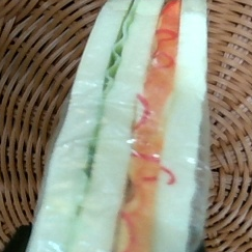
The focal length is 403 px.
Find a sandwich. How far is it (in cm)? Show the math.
Location: (126, 173)
Endpoints: (47, 166), (207, 193)
Apparent span = √((207 − 47)² + (193 − 166)²) = 162 px
Actual span ≈ 5.7 cm
Depth = focal length × actual span / apparent span = 403 × 5.7 / 162 = 14.2 cm
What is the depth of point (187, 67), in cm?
15.9
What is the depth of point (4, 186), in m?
0.221
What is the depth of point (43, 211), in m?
0.130
